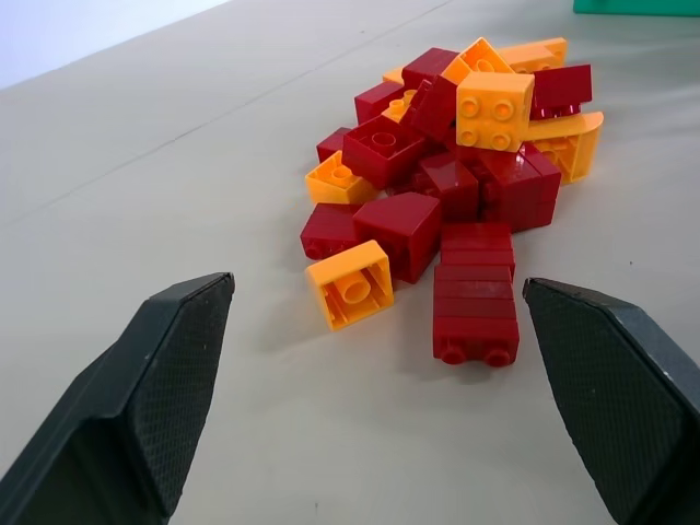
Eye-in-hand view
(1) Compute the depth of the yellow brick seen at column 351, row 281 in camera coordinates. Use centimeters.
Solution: About 17.2cm.
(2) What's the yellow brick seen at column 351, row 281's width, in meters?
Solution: 0.032m or so.
